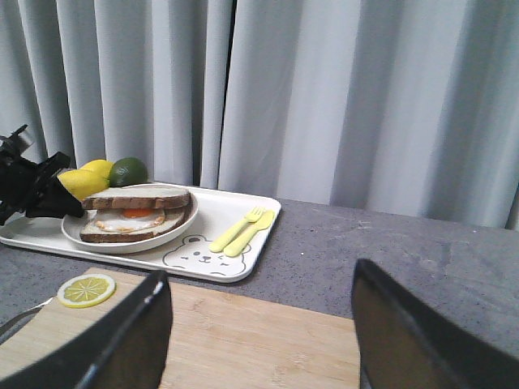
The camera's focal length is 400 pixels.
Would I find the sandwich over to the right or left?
left
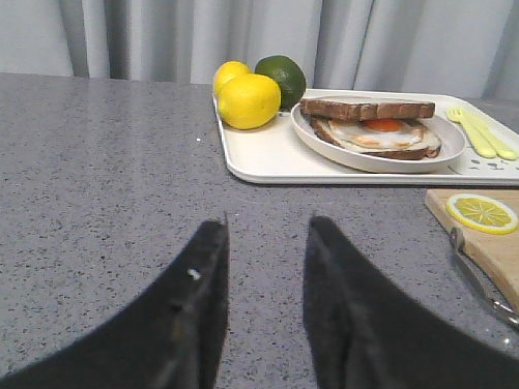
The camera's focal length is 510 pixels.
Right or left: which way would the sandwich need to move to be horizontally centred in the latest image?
left
